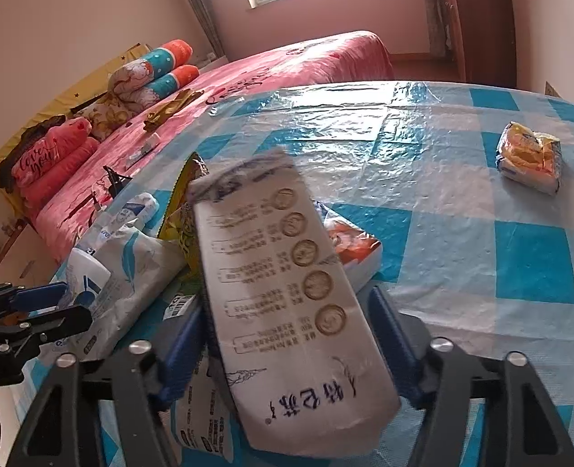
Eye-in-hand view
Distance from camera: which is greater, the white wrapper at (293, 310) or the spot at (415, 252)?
spot at (415, 252)
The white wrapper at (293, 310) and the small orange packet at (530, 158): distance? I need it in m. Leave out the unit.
0.201
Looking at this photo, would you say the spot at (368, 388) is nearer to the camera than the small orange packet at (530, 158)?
Yes
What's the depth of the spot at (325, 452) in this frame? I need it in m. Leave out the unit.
0.067
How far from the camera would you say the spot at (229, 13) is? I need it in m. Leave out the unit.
2.271
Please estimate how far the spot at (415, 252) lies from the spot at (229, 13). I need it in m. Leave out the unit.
3.267
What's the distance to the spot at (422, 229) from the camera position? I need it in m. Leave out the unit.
0.158
